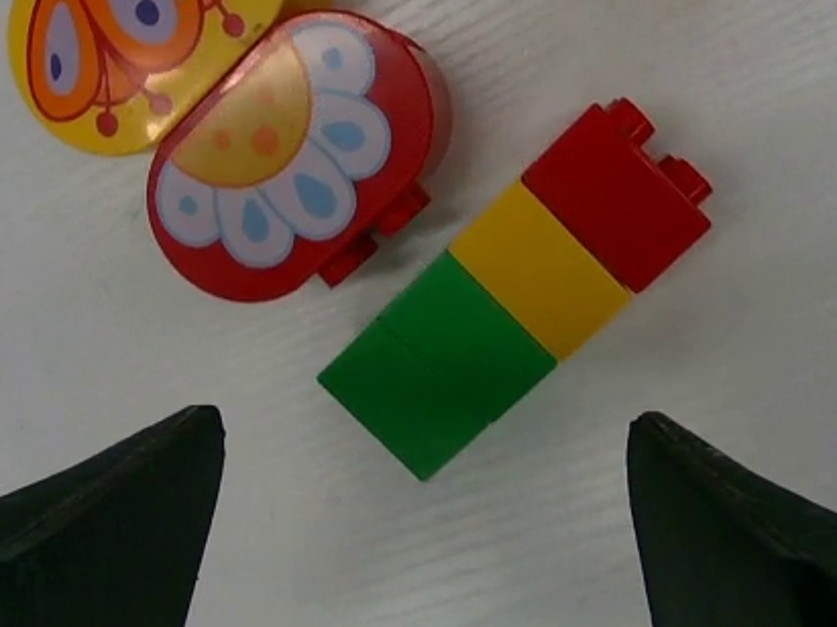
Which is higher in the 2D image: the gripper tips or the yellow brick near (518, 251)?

the yellow brick near (518, 251)

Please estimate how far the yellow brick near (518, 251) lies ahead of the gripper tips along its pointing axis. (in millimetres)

24 millimetres

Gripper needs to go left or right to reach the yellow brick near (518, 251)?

right

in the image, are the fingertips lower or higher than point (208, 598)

higher

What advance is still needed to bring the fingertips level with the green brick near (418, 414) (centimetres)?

0.6 centimetres

